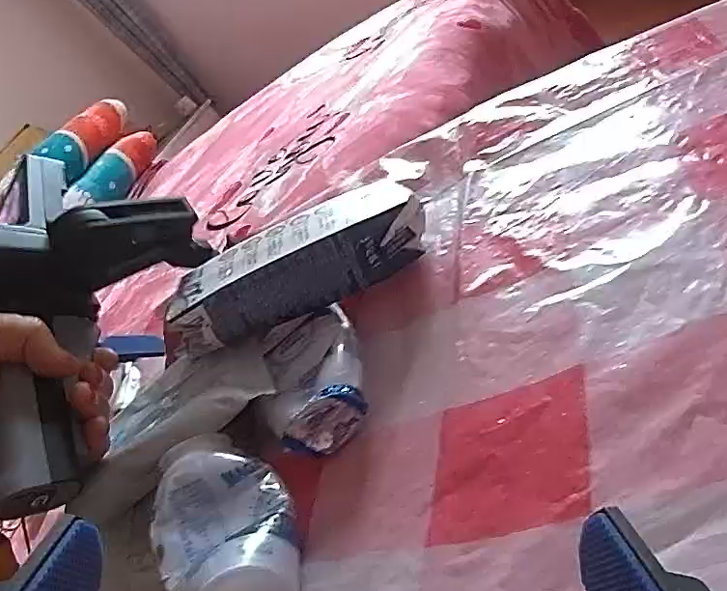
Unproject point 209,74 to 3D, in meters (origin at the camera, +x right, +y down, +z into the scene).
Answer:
(-0.798, -1.175, 2.923)

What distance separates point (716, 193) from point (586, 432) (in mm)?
109

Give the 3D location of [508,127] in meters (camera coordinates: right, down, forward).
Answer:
(0.085, -0.099, 0.334)

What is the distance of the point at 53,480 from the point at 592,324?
0.22m

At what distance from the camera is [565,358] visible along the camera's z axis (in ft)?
0.64

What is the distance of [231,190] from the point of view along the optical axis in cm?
107.4

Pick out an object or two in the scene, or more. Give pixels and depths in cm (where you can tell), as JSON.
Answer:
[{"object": "red-and-white checked plastic cloth", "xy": [680, 332], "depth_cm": 17.1}, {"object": "crushed clear bottle", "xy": [226, 535]}, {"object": "blue-grey carton", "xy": [303, 269], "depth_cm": 28.0}, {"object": "grey wrapper", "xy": [187, 414], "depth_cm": 25.3}]

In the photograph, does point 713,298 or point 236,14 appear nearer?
point 713,298

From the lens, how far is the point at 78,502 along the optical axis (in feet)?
0.84

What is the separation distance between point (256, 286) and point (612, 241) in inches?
6.36

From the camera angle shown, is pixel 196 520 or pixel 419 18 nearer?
pixel 196 520

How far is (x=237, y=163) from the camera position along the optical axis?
1.23 m

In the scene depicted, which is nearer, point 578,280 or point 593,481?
point 593,481

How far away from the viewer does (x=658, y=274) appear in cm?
19.3

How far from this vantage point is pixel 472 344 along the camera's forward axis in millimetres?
233

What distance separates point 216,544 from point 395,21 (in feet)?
4.57

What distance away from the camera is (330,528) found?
212 millimetres

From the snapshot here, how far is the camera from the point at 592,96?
0.995ft
